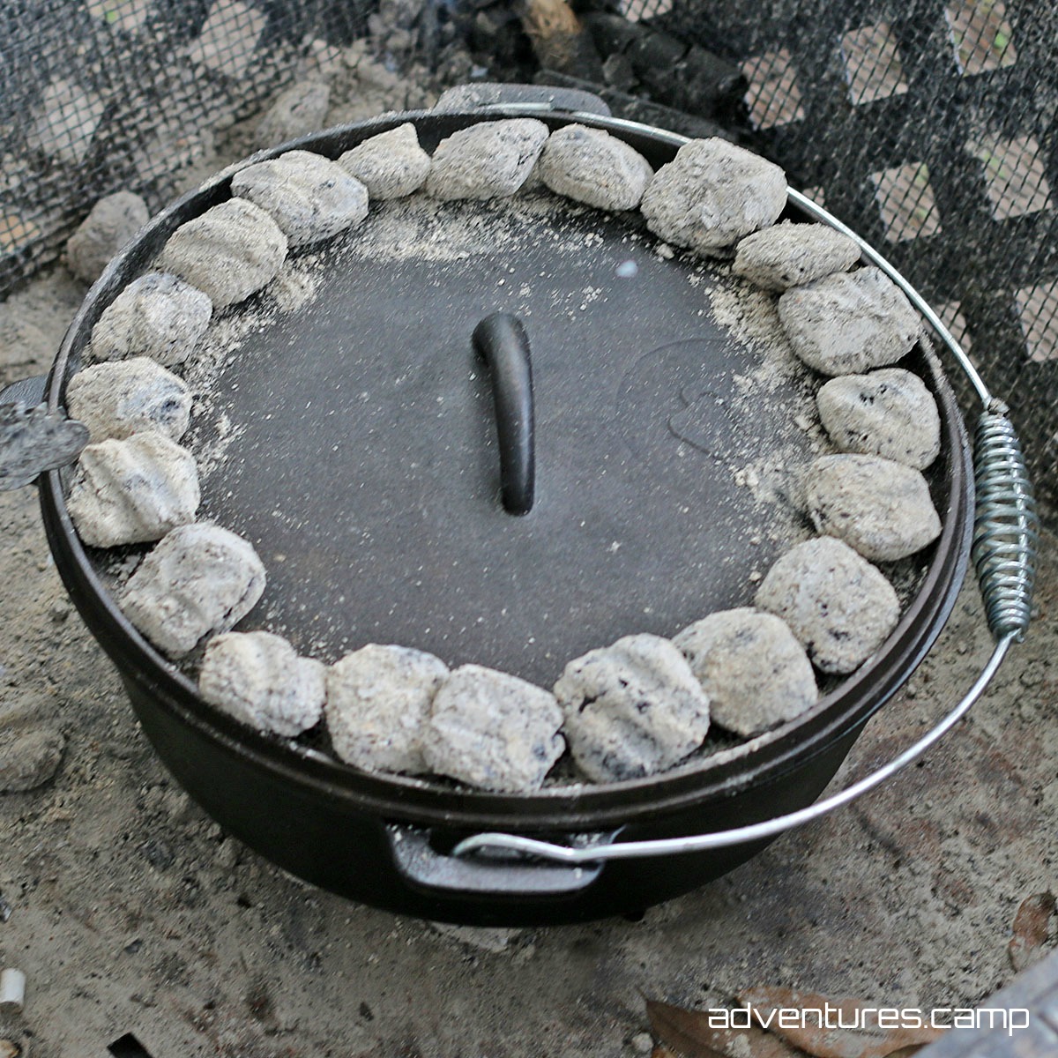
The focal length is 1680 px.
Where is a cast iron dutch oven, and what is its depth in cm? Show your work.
Position in the image: (432, 816)
Edge pixels: (62, 572), (831, 772)
Size in pixels = √((831 − 62)² + (772 − 572)²) = 795 px
Physical size ≈ 26.3 cm
Distance = focal length × physical size / size in pixels = 1680 × 26.3 / 795 = 55.6 cm
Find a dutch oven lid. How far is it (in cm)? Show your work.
Position in the image: (419, 443)
Edge pixels: (63, 348), (964, 539)
Size in pixels = √((964 − 63)² + (539 − 348)²) = 921 px
Physical size ≈ 32.8 cm
Distance = focal length × physical size / size in pixels = 1680 × 32.8 / 921 = 59.8 cm
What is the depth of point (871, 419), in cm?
59.8
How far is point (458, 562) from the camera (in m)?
0.565
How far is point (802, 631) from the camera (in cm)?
55.2
